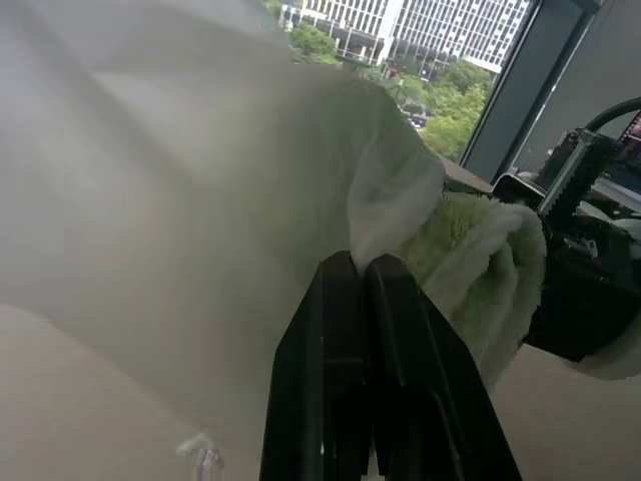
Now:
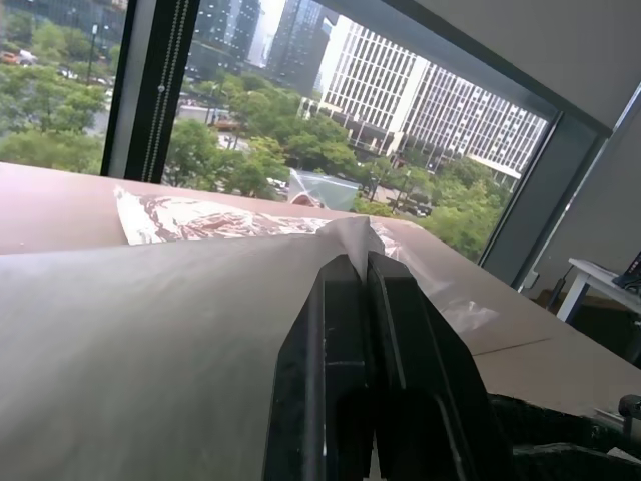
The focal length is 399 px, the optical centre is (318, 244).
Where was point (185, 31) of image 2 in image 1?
out of view
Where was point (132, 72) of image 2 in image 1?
out of view
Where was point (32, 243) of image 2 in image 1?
out of view
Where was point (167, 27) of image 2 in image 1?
out of view
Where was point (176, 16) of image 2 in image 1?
out of view
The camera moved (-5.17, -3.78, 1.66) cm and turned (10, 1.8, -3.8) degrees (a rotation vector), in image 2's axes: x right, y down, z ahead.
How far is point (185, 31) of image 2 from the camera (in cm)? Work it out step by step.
Same point in image 1: out of view, so can't triangulate
Depth by eye ~ 86.2 cm
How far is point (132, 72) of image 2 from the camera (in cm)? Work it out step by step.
Same point in image 1: out of view, so can't triangulate
Depth by eye ~ 89.1 cm
